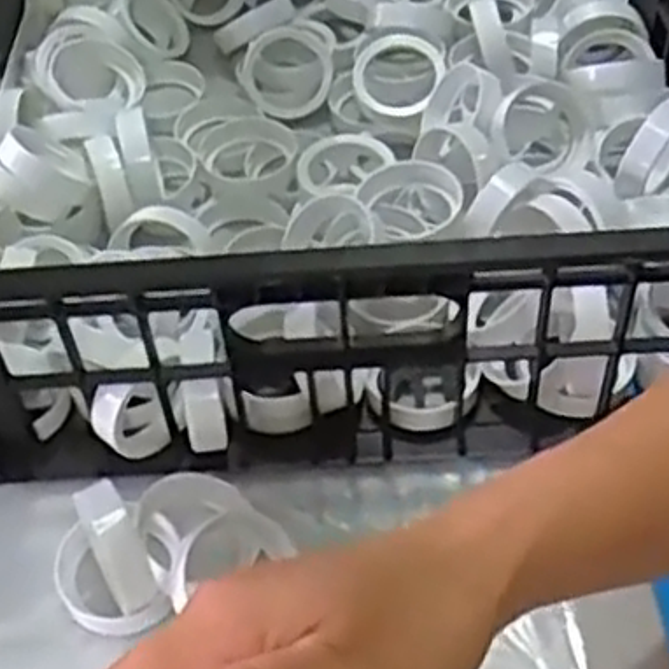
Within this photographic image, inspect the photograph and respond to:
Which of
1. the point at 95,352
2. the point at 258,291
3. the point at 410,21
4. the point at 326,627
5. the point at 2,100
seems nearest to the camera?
the point at 326,627

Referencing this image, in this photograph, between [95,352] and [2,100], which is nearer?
[95,352]

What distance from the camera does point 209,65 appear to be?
693mm

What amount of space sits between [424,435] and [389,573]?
0.221 meters

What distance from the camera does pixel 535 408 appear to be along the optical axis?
20.22 inches

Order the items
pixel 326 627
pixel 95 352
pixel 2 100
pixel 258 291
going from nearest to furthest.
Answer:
1. pixel 326 627
2. pixel 258 291
3. pixel 95 352
4. pixel 2 100

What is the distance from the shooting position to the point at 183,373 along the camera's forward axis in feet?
1.538

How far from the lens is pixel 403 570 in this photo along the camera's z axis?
0.965 ft

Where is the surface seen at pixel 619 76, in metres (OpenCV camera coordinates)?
(0.155, -0.141, 0.601)

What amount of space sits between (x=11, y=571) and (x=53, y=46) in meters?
0.317

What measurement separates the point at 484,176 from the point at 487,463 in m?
0.144

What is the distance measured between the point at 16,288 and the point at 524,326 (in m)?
0.223

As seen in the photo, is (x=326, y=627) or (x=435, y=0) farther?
(x=435, y=0)

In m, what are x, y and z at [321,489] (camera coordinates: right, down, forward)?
(-0.006, 0.069, 0.507)

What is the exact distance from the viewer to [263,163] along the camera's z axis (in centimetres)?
63.3

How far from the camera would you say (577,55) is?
653 mm

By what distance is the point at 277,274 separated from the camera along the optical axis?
0.417 meters

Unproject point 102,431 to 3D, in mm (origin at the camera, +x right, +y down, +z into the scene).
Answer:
(-103, 42, 494)

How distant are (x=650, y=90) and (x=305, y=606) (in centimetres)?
41.8

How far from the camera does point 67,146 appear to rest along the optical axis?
59.6 cm

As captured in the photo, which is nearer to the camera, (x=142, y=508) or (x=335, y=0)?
(x=142, y=508)

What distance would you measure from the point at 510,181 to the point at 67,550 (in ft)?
0.870

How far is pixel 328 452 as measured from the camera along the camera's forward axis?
20.09 inches
